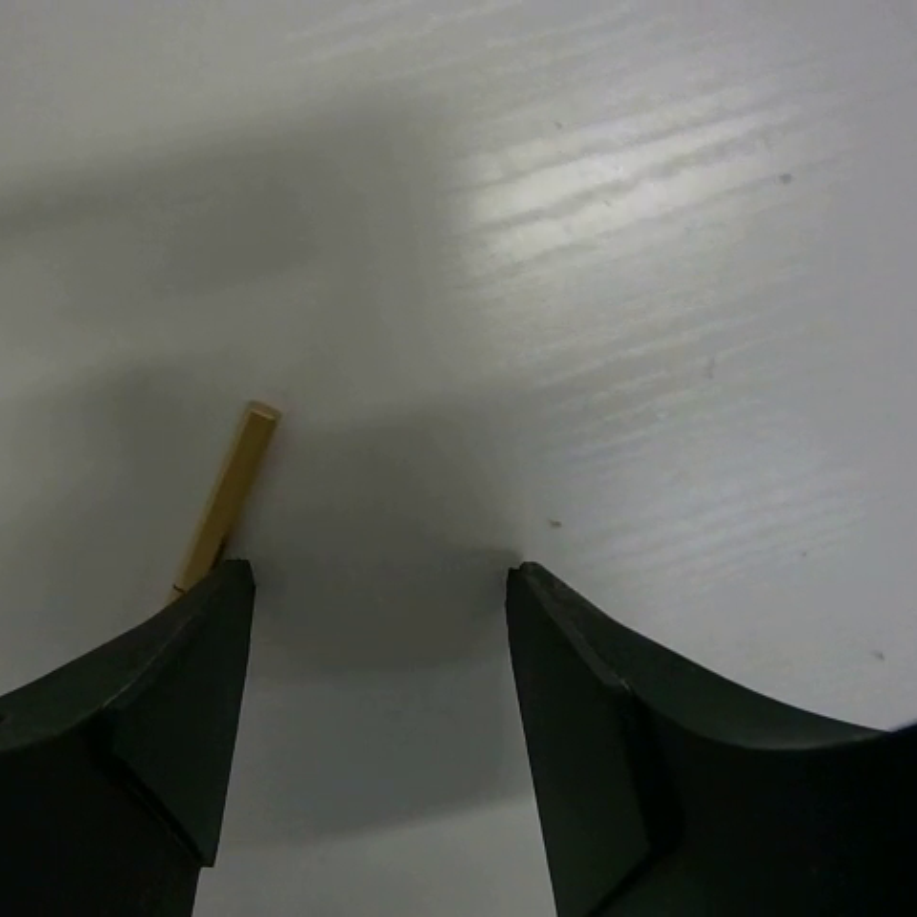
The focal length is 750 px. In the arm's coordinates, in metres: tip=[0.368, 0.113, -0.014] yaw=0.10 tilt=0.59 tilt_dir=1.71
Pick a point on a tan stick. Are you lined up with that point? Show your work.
Tan stick: at (232, 493)
Going straight down, the gripper lands at: (378, 571)
Offset right in the picture ~ -0.027 m
Offset up in the picture ~ 0.018 m
Picture right, in the arm's axes = (cos(yaw), sin(yaw)) = (cos(0.10), sin(0.10)) = (0.995, 0.100)
Picture up, in the arm's axes = (-sin(yaw), cos(yaw)) = (-0.100, 0.995)
Move = offset right * picture right + offset up * picture up = -0.027 * (0.995, 0.100) + 0.018 * (-0.100, 0.995) = (-0.029, 0.015) m
Target = tip + move = (0.368, 0.113) + (-0.029, 0.015) = (0.339, 0.128) m
Length of the move = sqrt((-0.029)**2 + 0.015**2) = 0.033 m
Lined up (within 0.02 m)? 0.033 >= 0.02, so no
